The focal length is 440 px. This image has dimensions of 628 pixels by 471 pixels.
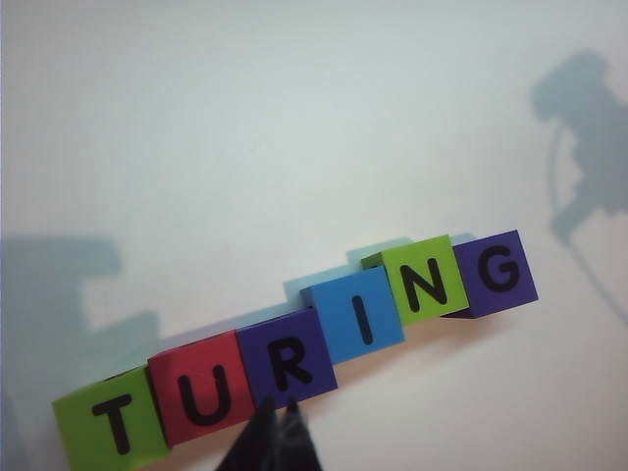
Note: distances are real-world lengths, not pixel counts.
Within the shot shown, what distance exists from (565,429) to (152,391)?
30.5cm

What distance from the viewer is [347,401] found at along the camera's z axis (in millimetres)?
320

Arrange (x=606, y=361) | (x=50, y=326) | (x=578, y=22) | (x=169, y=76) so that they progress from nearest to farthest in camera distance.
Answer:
(x=50, y=326) < (x=169, y=76) < (x=606, y=361) < (x=578, y=22)

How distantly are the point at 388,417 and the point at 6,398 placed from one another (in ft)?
0.830

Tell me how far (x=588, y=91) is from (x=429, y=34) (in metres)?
0.154

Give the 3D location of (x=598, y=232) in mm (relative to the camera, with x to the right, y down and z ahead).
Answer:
(233, -4, 379)

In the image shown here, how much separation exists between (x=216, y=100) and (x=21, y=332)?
20.7 cm

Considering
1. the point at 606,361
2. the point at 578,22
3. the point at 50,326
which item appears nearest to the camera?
the point at 50,326

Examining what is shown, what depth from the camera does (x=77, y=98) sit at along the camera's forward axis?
320 millimetres

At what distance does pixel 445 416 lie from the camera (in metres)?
0.330

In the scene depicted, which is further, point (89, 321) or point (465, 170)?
point (465, 170)

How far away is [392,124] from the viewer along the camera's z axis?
1.183 ft

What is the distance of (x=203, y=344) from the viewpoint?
26.1cm

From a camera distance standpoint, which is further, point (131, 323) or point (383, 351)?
point (383, 351)

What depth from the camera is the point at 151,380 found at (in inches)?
10.17

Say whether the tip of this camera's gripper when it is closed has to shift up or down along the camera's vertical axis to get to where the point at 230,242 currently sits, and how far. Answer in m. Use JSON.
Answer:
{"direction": "up", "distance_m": 0.033}

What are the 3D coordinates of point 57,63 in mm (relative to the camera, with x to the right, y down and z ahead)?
(-190, -125, 321)

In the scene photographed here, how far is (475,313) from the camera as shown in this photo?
0.294 meters

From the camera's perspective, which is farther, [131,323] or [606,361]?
[606,361]

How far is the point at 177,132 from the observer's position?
32.9 centimetres

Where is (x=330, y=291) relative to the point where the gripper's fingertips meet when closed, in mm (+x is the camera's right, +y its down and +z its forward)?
(14, -3, 185)

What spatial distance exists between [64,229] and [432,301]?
0.826 ft

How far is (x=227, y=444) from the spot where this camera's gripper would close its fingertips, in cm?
23.7

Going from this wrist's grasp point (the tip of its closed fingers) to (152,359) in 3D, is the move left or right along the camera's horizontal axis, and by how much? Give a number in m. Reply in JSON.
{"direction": "left", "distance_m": 0.088}

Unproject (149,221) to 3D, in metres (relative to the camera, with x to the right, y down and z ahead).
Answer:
(-0.122, -0.011, 0.315)

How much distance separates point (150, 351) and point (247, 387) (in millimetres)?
83

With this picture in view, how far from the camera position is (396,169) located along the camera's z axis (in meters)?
0.355
